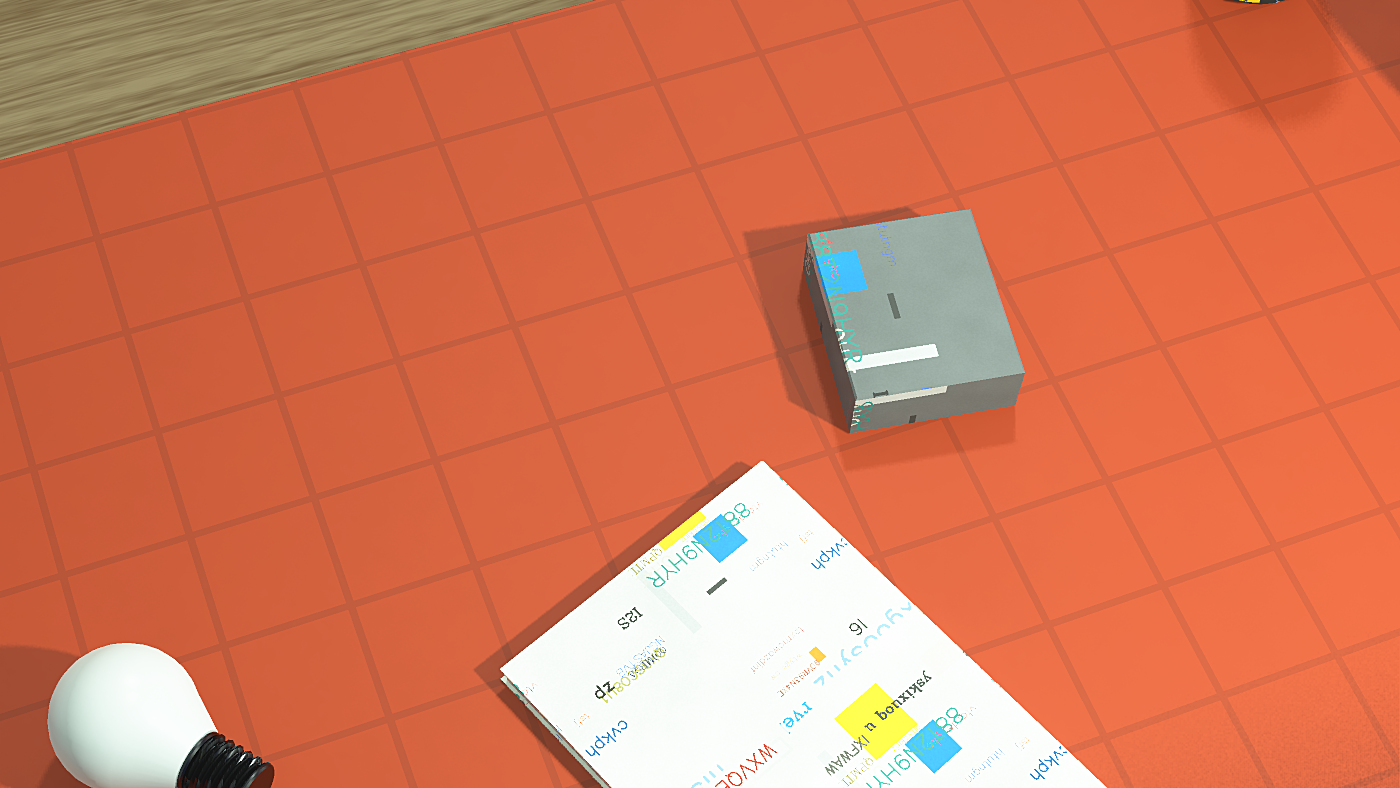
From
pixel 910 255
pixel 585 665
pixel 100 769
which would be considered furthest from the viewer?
pixel 910 255

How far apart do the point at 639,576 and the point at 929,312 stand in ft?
0.544

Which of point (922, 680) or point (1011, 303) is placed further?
point (1011, 303)

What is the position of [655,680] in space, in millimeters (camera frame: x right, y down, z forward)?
(-17, 110, 910)

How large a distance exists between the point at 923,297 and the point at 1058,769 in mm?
206

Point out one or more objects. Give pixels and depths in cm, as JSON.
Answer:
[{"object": "bulb", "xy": [143, 726], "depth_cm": 85.0}]

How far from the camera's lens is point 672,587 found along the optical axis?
93.0cm

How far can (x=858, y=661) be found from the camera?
0.917 metres

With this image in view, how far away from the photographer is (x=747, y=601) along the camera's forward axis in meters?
0.929

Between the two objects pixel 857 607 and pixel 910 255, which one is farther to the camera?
pixel 910 255

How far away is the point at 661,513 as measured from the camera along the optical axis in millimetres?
958

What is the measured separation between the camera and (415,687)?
915 millimetres

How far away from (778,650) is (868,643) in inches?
1.39

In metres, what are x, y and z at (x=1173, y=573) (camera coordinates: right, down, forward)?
(0.190, 0.072, 0.953)

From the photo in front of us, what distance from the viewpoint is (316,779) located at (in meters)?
0.894

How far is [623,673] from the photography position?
35.85 inches

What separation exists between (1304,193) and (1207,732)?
269mm

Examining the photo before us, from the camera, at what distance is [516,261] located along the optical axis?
3.343 feet
